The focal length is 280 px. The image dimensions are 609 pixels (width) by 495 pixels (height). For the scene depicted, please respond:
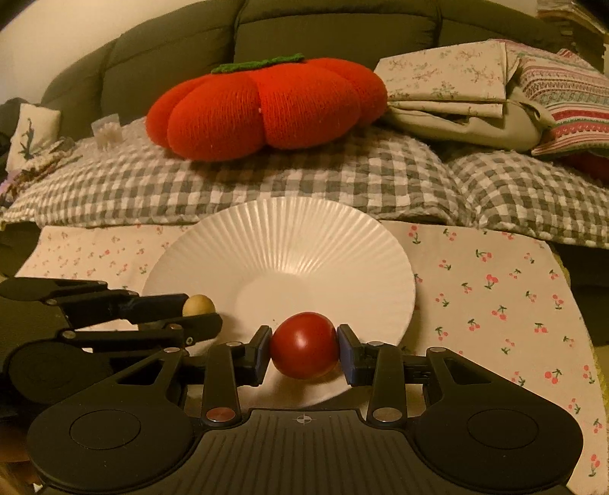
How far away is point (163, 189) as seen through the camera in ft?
1.10

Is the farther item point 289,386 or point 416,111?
point 416,111

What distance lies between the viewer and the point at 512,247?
24.0cm

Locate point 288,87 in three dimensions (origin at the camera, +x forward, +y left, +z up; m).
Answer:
(0.272, 0.019, 0.195)

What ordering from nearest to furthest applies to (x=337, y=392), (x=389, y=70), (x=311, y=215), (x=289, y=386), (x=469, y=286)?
(x=337, y=392), (x=289, y=386), (x=469, y=286), (x=311, y=215), (x=389, y=70)

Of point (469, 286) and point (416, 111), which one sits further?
point (416, 111)

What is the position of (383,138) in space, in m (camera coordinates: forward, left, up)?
(0.377, -0.114, 0.183)

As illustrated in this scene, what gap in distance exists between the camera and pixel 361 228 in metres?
0.25

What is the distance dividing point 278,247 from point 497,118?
380 mm

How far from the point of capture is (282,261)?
26.3cm

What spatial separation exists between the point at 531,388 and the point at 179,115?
1.443ft

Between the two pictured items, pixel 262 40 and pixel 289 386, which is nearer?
pixel 289 386

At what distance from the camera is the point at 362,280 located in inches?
8.68

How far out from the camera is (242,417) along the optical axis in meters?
0.06

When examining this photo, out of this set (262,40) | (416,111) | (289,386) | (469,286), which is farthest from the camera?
(262,40)

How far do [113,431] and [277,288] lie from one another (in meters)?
0.20

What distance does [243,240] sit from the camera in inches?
10.60

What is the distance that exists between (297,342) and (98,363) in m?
0.09

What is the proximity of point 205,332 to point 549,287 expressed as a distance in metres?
0.30

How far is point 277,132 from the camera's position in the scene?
0.950ft

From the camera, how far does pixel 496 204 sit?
271mm

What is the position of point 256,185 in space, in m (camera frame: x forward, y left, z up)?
(0.320, 0.057, 0.091)
